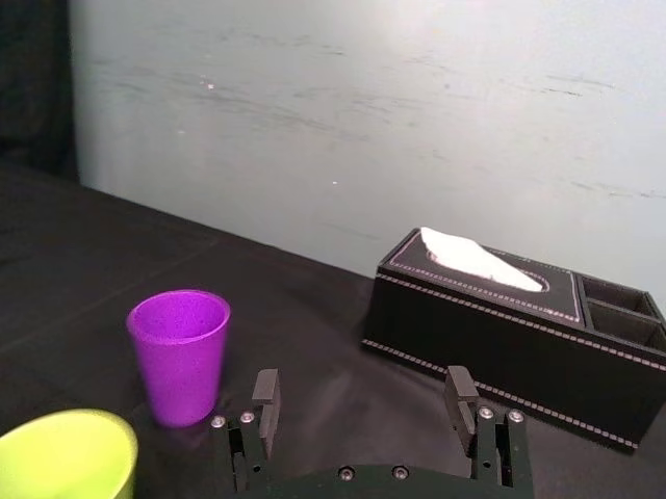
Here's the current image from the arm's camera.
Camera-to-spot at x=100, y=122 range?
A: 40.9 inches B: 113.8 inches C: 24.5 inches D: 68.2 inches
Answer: A: 40.9 inches
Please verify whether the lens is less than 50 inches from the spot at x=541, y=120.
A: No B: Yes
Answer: B: Yes
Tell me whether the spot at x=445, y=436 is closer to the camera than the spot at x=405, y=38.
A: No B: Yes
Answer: B: Yes
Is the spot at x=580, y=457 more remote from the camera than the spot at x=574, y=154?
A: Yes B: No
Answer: B: No
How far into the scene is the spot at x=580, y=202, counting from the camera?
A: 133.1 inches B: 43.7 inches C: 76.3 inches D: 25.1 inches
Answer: D: 25.1 inches
